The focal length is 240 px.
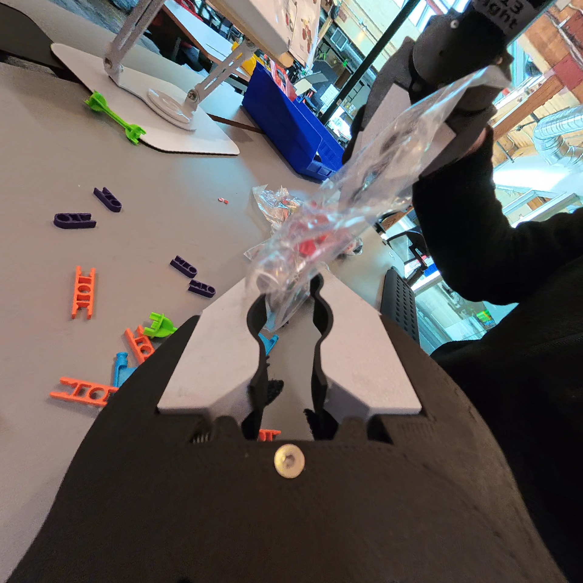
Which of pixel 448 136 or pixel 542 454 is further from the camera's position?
pixel 542 454

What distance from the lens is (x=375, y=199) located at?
0.10 m

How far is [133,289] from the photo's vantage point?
0.18m

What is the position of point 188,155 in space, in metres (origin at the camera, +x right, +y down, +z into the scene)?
(-0.147, -0.194, 0.348)

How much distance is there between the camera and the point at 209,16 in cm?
389.2

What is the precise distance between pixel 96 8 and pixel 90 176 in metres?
4.48

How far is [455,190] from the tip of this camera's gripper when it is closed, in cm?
27.4

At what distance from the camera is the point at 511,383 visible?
0.27 metres

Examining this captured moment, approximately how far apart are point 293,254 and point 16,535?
15.7 centimetres

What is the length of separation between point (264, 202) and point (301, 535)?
1.366 feet

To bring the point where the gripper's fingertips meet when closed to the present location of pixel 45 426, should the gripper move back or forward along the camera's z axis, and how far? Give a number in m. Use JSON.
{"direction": "back", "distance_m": 0.033}

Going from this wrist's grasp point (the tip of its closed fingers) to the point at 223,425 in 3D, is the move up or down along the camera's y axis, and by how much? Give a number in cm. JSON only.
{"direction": "down", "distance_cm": 4.7}

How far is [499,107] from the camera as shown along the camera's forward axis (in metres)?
4.00

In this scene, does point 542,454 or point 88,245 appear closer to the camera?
point 88,245

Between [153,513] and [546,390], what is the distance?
33.4cm

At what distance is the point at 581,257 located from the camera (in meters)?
0.31

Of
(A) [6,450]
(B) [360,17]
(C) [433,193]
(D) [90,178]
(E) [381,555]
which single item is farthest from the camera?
(B) [360,17]

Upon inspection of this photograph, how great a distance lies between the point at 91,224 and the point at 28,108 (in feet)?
0.45

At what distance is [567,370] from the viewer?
0.748 ft

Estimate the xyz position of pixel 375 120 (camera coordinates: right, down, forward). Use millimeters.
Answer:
(64, -132, 188)

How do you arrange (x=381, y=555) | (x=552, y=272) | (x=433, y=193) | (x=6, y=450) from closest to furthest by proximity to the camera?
(x=381, y=555), (x=6, y=450), (x=433, y=193), (x=552, y=272)

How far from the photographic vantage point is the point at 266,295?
0.339ft

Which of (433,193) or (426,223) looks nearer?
(433,193)

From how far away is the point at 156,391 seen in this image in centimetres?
6.7

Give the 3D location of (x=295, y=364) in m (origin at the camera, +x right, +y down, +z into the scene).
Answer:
(0.004, 0.075, 0.251)

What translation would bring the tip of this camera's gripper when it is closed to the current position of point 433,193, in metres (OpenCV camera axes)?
(0.183, -0.111, 0.163)

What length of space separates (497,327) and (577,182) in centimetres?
488.2
